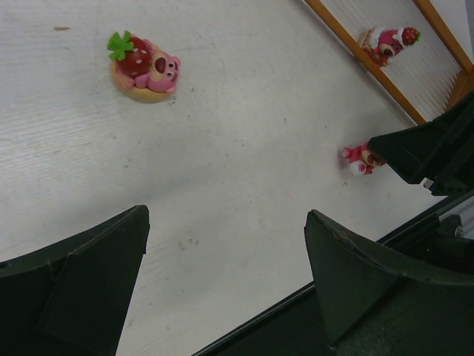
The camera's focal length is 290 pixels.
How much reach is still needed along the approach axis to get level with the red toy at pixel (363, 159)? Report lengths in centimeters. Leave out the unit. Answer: 17.6
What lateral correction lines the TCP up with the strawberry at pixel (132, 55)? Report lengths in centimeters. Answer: 8.1 to the left
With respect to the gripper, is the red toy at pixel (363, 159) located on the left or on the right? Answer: right
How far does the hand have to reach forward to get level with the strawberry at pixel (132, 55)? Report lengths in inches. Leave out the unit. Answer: 5.7
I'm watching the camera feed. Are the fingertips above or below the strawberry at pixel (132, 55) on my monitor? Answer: below
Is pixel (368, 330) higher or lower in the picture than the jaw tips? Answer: lower
